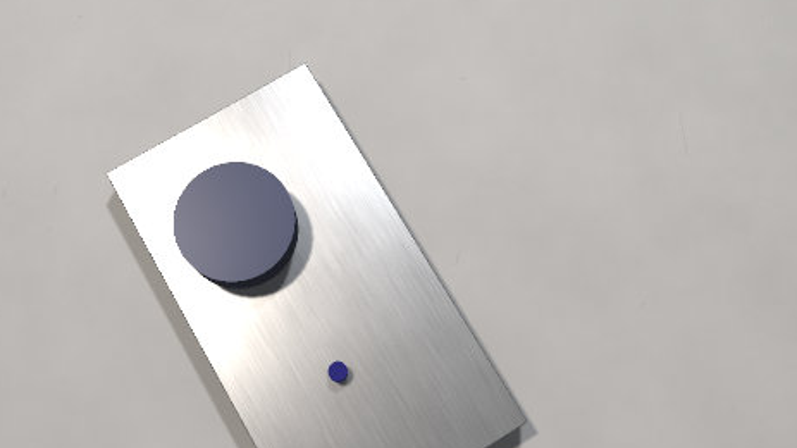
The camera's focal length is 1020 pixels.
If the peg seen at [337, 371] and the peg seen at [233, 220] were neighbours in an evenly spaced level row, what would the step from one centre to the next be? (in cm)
approximately 8 cm
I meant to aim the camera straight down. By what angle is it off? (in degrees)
approximately 12°
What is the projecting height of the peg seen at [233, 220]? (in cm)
approximately 2 cm
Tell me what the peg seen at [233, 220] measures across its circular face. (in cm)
approximately 5 cm
